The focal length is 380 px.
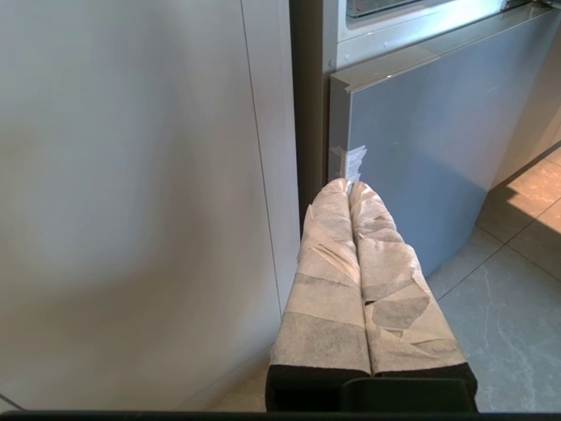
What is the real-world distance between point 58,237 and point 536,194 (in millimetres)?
1600

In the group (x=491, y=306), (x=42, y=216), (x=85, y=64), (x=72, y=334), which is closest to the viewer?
(x=85, y=64)

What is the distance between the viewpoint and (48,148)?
417 mm

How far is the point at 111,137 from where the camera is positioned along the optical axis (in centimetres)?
44.9

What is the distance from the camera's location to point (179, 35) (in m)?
0.427

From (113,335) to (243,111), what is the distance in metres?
0.405

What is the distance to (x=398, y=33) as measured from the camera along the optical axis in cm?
60.6

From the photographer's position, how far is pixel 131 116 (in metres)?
0.447

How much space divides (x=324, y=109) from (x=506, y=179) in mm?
1256

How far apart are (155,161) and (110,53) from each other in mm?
137

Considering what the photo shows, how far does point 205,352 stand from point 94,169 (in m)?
0.503

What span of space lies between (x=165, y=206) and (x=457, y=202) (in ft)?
2.517

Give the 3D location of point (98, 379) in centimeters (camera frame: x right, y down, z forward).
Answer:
(-30.4, 28.3, 66.8)

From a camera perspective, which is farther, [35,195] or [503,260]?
[503,260]

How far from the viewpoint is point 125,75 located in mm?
419

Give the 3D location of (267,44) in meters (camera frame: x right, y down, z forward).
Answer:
(-0.017, -0.212, 0.498)

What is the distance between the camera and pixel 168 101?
46.2 centimetres

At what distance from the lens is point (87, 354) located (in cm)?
62.0

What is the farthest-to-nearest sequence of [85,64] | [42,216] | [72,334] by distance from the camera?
1. [72,334]
2. [42,216]
3. [85,64]

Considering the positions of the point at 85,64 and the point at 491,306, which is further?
the point at 491,306

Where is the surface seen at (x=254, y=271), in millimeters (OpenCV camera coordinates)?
(-52, 117, 761)

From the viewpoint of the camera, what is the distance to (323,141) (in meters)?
0.629

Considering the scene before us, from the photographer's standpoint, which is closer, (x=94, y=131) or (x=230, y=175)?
(x=94, y=131)
